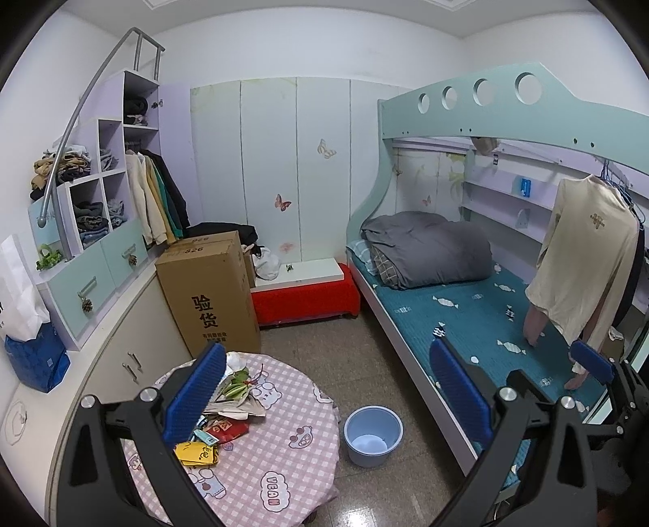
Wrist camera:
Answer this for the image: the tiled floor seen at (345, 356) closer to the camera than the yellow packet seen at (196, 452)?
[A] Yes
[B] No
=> [B]
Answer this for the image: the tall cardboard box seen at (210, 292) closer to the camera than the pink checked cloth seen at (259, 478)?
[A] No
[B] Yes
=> [A]
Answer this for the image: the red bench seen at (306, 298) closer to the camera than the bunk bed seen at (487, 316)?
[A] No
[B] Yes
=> [A]
